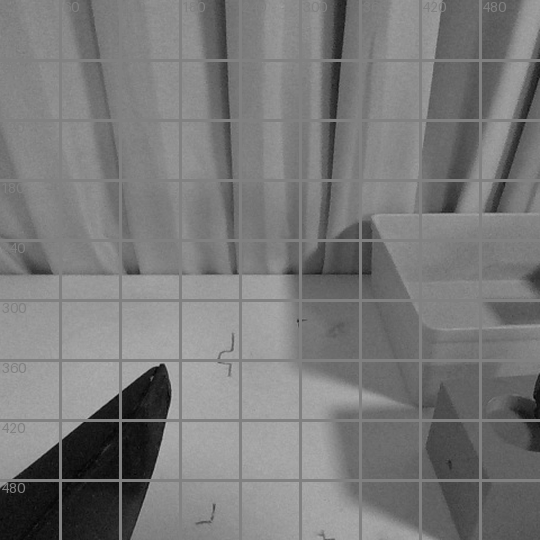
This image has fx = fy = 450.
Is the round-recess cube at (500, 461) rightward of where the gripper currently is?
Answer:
Yes
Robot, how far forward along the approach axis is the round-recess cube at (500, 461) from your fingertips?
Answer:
10.9 centimetres
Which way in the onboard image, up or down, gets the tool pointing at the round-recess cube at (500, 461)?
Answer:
Down
